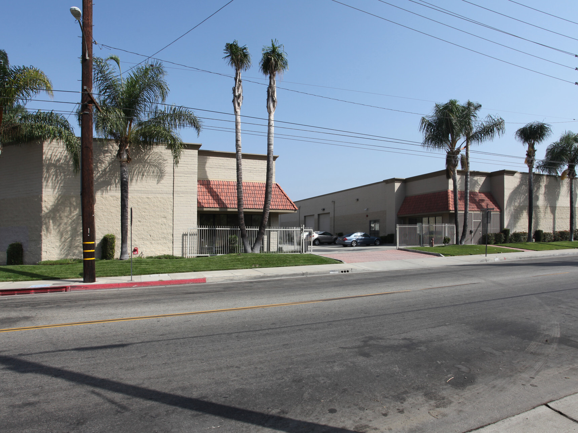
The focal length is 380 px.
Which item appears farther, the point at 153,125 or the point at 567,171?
the point at 567,171

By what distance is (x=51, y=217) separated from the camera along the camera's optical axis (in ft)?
61.9

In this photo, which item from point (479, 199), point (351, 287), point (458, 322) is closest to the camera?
point (458, 322)

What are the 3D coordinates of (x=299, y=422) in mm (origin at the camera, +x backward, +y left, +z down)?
(-3472, -93, 1861)

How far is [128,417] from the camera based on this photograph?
354 cm

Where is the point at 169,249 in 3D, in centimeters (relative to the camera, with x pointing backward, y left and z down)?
(-2050, 638, 178)

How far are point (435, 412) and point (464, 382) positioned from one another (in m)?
0.96

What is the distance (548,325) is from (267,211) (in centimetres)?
1550

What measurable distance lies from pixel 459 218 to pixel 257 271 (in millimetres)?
22088

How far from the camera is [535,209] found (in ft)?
111

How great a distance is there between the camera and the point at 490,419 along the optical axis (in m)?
3.59

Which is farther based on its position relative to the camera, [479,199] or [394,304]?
[479,199]

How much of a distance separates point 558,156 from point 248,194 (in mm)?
28009

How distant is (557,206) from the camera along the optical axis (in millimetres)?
35332

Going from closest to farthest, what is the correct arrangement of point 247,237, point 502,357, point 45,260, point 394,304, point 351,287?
point 502,357, point 394,304, point 351,287, point 45,260, point 247,237

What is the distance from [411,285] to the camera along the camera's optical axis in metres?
11.7

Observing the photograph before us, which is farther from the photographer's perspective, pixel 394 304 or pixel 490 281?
pixel 490 281

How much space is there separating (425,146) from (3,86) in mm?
25070

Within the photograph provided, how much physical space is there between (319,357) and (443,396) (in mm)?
1634

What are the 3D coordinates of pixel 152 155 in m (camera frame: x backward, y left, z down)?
(-20.44, 7.24, -3.22)

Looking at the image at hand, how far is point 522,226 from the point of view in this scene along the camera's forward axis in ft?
108

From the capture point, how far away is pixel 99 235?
19.4 m

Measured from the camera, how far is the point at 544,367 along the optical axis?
489cm
